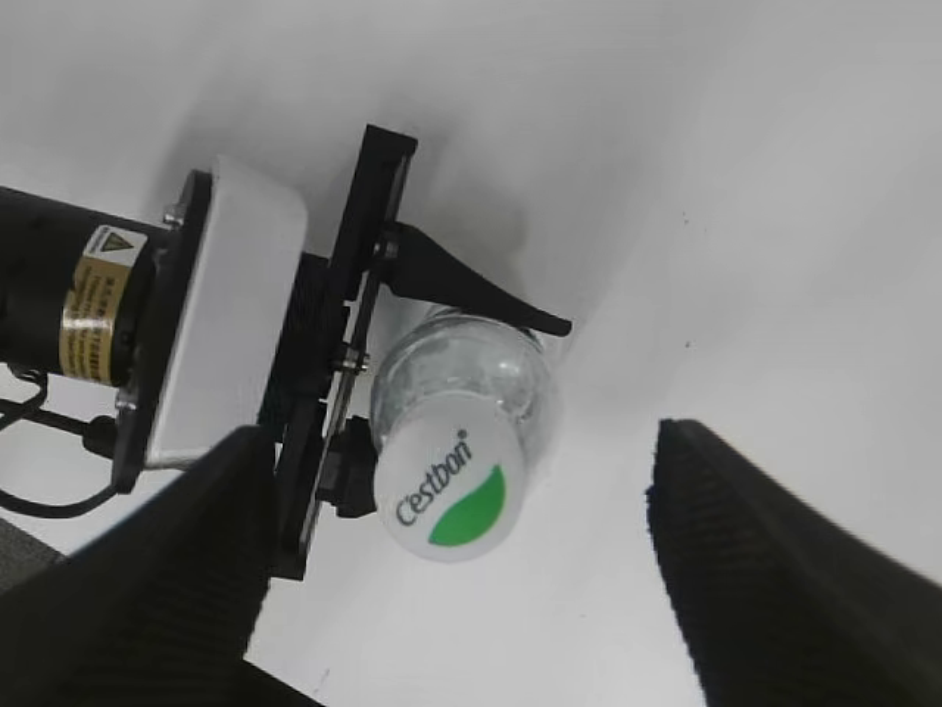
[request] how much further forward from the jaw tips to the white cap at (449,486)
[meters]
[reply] 0.022 m
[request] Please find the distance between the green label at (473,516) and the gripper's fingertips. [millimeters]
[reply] 31 mm
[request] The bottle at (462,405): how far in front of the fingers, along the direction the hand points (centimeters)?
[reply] 3.4 cm
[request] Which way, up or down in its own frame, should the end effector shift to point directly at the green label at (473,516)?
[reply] down
